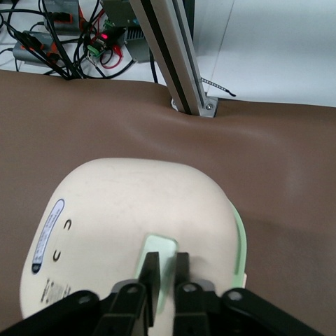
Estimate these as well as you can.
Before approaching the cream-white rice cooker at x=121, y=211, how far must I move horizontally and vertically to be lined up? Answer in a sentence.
The gripper is lined up with the cream-white rice cooker at x=121, y=211 once it moves 3.5 centimetres left and 2.0 centimetres up.
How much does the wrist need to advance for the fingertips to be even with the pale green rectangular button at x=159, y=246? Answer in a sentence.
Only counting the approach direction, the pale green rectangular button at x=159, y=246 is forward of the fingertip plane by 1.6 centimetres.
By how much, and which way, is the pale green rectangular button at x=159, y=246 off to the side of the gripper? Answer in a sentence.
The TCP must translate sideways to align with the pale green rectangular button at x=159, y=246, by 0.8 centimetres left.
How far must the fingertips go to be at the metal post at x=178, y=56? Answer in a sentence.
From the fingertips, the distance to the metal post at x=178, y=56 comes to 25.3 centimetres.
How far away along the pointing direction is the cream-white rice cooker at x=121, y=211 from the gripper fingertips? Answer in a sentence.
Only counting the approach direction, the cream-white rice cooker at x=121, y=211 is forward of the fingertip plane by 3.4 centimetres.
